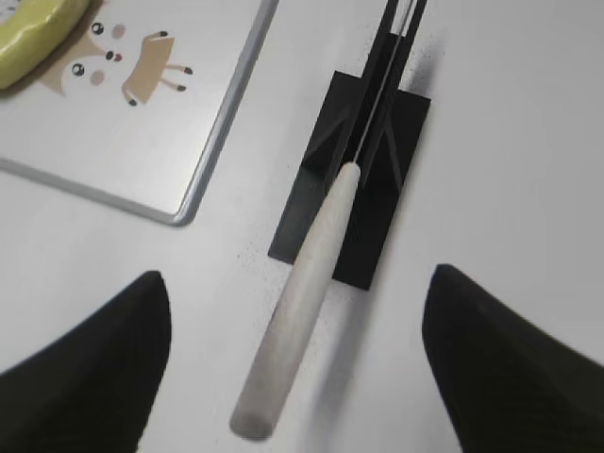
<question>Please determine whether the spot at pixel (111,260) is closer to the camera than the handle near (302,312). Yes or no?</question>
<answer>no</answer>
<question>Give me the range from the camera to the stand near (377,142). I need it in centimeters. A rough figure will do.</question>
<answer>22 cm</answer>
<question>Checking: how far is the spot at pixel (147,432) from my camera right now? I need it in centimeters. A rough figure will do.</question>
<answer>32 cm</answer>
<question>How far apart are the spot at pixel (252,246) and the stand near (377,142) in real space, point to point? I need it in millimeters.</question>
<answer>151 mm</answer>
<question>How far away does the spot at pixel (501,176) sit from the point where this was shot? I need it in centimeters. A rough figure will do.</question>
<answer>34 cm</answer>
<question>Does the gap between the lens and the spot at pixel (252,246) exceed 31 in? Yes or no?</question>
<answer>no</answer>
